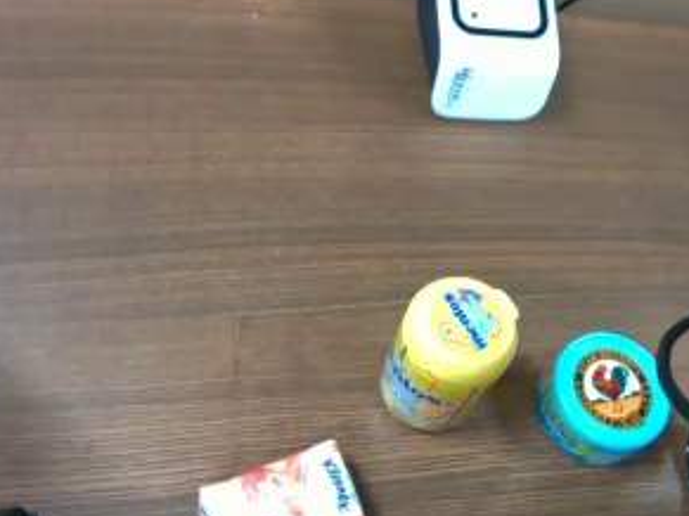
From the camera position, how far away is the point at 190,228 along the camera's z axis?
19.03 inches

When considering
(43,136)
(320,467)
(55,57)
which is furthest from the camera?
(55,57)

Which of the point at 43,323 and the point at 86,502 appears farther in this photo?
the point at 43,323

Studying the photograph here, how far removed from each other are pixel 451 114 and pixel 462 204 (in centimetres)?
7.5

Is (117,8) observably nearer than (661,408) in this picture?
No

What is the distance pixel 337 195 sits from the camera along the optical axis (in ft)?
1.68

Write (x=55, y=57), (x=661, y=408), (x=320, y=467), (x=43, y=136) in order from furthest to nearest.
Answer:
(x=55, y=57) → (x=43, y=136) → (x=661, y=408) → (x=320, y=467)

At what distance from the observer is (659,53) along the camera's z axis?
2.076 feet

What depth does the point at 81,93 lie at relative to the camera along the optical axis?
525mm

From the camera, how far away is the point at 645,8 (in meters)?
0.66

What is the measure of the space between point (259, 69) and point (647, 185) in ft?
0.97

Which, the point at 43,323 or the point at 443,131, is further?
the point at 443,131

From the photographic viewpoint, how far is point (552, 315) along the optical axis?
1.592 ft

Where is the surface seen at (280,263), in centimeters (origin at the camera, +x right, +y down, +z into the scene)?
(-3.8, 0.4, 47.9)

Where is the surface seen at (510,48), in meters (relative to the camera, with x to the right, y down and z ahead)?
(0.114, -0.143, 0.519)

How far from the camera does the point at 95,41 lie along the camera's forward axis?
1.804ft

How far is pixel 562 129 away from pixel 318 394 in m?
0.28

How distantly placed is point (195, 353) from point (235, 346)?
2.2 centimetres

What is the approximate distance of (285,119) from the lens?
538 millimetres

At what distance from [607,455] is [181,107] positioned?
351 mm

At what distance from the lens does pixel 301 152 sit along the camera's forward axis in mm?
526

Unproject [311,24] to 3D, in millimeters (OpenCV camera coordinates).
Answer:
(-24, -175, 589)

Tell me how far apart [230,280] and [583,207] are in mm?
252
